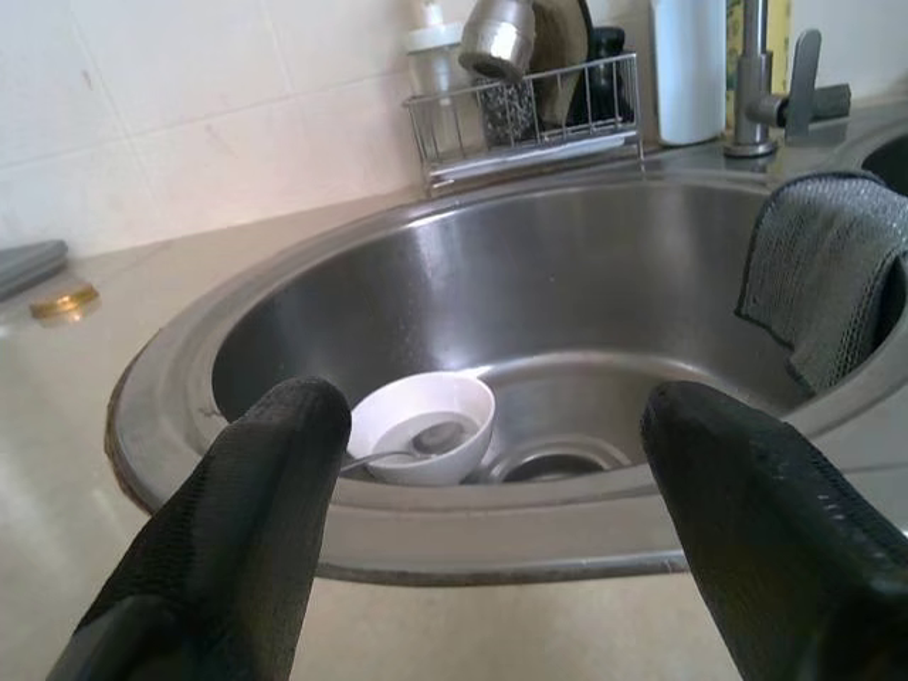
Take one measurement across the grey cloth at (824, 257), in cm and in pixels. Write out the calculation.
Real span ≈ 12.4 cm
Opposite edges: (790, 362), (852, 173)
Apparent span = √((852 − 790)² + (362 − 173)²) = 199 px
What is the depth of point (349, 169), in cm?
60.0
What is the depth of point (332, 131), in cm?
58.4
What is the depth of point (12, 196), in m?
0.627
